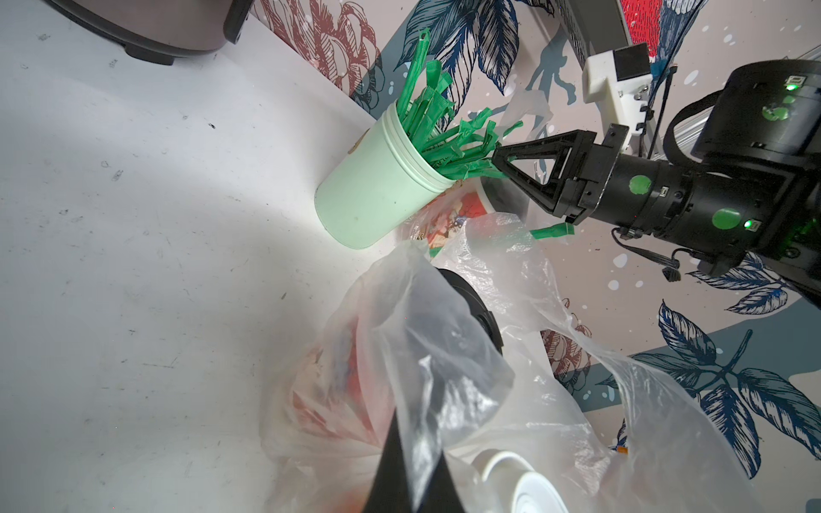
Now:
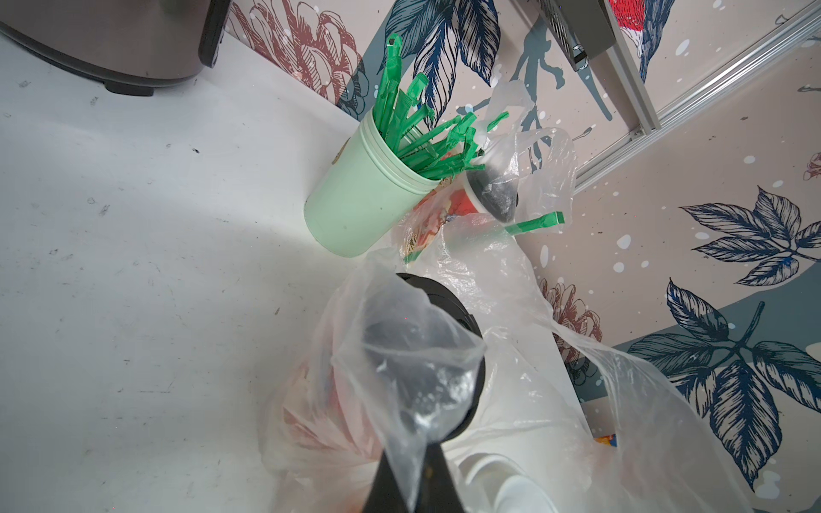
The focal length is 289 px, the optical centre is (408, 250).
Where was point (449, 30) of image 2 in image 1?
[469, 34]
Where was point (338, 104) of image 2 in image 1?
[351, 96]
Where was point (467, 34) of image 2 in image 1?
[486, 41]
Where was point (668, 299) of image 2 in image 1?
[660, 320]
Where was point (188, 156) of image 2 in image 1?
[204, 130]
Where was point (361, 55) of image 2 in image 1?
[379, 50]
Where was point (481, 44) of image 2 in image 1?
[499, 52]
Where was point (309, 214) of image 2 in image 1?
[320, 202]
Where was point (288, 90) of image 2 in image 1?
[303, 76]
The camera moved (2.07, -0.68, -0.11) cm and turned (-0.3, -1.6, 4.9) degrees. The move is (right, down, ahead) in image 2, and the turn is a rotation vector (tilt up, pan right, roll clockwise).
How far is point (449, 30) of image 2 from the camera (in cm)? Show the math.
Same point in image 1: (469, 34)
Lens distortion: small, but non-square pixels can throw off triangulation
Depth ≈ 54.0 cm
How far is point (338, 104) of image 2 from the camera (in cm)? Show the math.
Same point in image 1: (351, 96)
Lens distortion: small, but non-square pixels can throw off triangulation
Depth ≈ 60.7 cm
